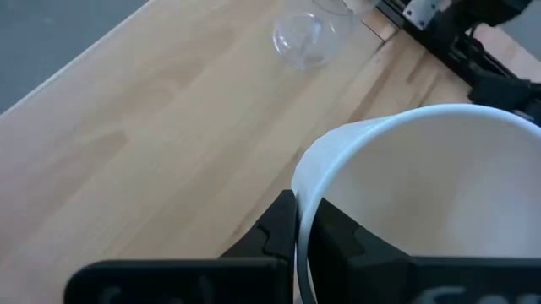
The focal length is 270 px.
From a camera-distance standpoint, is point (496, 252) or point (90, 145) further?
point (90, 145)

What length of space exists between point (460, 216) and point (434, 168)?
0.026 meters

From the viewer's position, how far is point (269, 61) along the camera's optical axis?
27.9cm

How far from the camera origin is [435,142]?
10.7cm

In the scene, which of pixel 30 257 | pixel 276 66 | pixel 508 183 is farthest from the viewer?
pixel 276 66

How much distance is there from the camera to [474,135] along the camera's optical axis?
0.097 m

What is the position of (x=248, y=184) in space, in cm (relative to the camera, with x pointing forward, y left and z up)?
(24.4, 2.1, -2.7)

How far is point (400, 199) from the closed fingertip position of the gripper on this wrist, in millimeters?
51

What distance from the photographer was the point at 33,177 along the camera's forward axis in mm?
205

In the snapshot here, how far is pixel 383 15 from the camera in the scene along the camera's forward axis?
327 millimetres

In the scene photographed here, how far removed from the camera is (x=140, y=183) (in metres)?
0.223

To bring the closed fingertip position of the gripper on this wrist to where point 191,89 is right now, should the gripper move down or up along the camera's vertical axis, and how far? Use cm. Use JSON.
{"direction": "up", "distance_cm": 7.9}

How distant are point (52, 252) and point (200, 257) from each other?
0.106 metres

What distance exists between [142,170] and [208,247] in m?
0.084

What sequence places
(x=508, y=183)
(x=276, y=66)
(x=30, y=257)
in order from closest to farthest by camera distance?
(x=508, y=183) → (x=30, y=257) → (x=276, y=66)

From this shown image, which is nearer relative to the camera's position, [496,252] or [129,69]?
[496,252]

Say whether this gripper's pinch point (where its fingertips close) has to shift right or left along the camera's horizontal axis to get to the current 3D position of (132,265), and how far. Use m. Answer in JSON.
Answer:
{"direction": "left", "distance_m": 0.028}

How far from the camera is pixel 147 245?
21.3 cm

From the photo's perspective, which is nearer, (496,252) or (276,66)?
(496,252)

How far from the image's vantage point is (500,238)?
0.111m

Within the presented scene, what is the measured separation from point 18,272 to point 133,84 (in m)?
0.163

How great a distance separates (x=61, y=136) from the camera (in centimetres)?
21.6

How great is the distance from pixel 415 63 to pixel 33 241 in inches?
16.04

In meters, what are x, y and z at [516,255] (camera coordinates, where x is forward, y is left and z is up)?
(0.109, -0.098, -0.040)

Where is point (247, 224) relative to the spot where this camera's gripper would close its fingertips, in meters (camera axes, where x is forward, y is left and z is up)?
(0.126, 0.032, -0.041)

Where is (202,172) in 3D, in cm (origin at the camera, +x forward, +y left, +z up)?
(23.7, 6.1, -1.6)

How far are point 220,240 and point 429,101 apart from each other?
0.275 m
